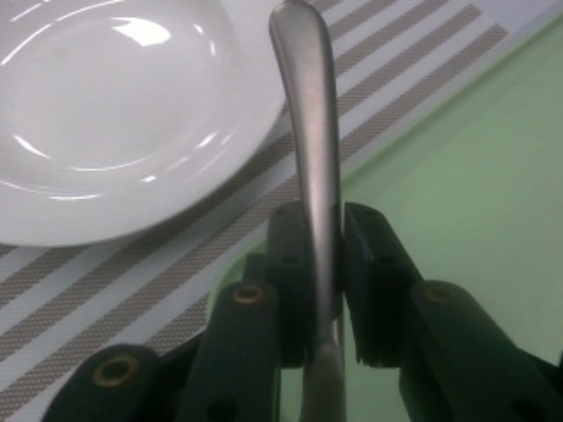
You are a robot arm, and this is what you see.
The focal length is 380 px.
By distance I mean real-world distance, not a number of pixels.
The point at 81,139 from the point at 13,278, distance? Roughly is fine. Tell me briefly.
That's roughly 8 cm.
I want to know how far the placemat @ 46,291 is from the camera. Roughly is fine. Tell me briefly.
Depth: 18 cm.
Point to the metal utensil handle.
312,132
